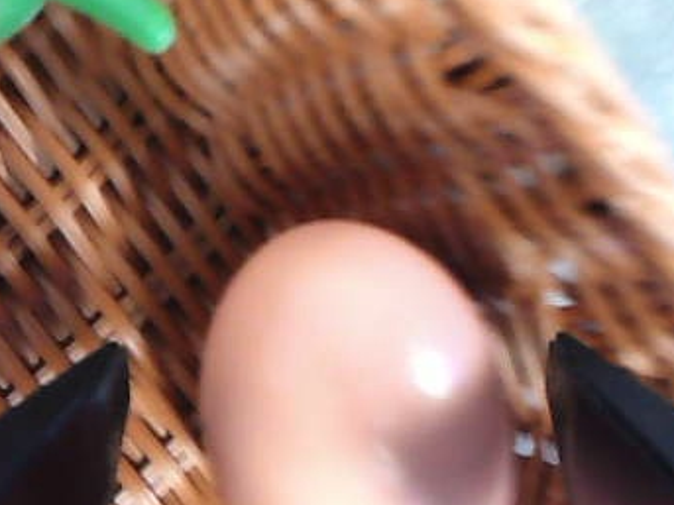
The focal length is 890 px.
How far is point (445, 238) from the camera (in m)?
0.13
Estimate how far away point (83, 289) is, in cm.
14.0
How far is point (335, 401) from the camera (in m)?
0.12
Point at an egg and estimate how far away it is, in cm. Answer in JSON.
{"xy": [354, 411], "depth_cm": 11.5}
